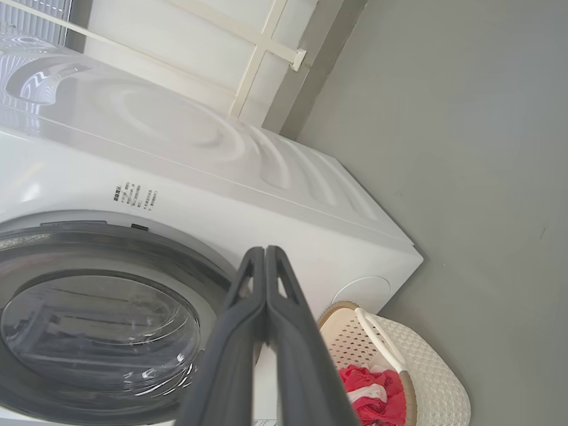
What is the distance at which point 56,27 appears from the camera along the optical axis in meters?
0.842

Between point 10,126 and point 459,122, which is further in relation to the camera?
point 459,122

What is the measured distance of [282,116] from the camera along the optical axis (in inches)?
42.91

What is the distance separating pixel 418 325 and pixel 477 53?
465 mm

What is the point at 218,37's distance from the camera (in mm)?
985

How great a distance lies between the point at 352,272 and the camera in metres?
0.487

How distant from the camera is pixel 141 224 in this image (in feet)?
1.152

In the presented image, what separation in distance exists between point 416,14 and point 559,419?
0.775 metres

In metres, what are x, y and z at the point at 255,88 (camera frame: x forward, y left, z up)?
(1.114, 0.101, 0.438)

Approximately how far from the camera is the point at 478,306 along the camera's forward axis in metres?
0.453

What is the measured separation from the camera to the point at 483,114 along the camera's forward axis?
0.520m

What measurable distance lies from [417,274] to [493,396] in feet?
0.627

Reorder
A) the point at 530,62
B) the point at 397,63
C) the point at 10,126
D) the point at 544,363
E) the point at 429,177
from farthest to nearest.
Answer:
1. the point at 397,63
2. the point at 429,177
3. the point at 530,62
4. the point at 544,363
5. the point at 10,126

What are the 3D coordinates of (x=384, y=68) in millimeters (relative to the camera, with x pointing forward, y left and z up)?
(798, -245, 355)

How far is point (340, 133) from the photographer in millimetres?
897

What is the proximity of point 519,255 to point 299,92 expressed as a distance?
792mm

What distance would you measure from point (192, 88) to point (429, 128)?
2.486 ft

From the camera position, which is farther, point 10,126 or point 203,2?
point 203,2

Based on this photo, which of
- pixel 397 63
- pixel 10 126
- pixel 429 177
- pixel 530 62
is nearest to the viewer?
pixel 10 126

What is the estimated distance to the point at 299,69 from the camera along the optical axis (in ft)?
3.450

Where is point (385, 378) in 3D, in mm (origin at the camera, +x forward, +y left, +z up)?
(434, -131, -216)

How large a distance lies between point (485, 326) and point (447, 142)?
30.2cm
